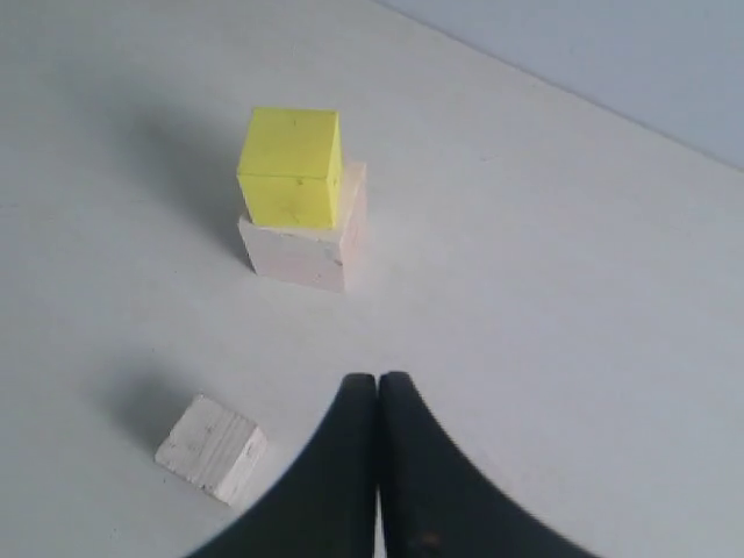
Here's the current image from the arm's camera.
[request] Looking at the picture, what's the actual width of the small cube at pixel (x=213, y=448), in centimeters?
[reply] Around 6.2 centimeters across.
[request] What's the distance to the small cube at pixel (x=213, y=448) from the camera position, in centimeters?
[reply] Estimated at 37.9 centimeters.
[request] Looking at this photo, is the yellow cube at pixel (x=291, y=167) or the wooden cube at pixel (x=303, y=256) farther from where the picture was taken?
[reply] That would be the wooden cube.
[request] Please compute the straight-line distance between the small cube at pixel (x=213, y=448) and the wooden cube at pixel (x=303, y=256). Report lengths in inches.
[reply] approx 6.1 inches
